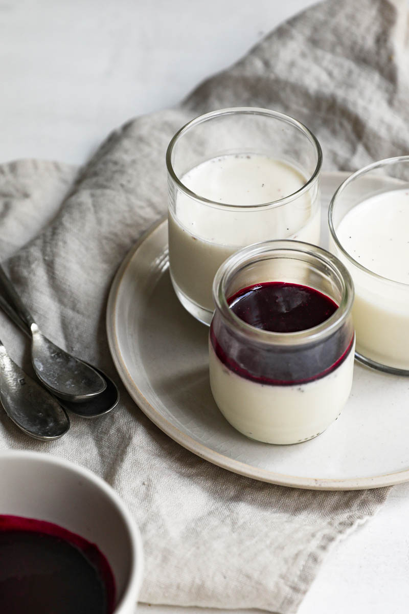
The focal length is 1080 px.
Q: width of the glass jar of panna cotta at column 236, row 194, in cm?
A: 9 cm wide.
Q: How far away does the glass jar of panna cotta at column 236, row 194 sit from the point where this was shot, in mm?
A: I'd estimate 555 mm.
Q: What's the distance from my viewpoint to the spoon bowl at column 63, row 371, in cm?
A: I'd say 54 cm.
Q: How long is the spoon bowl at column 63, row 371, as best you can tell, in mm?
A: Somewhere around 47 mm.
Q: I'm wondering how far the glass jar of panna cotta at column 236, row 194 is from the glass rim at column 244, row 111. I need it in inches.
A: My estimate is 2 in.
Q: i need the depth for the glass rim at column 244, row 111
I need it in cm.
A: 58 cm, roughly.
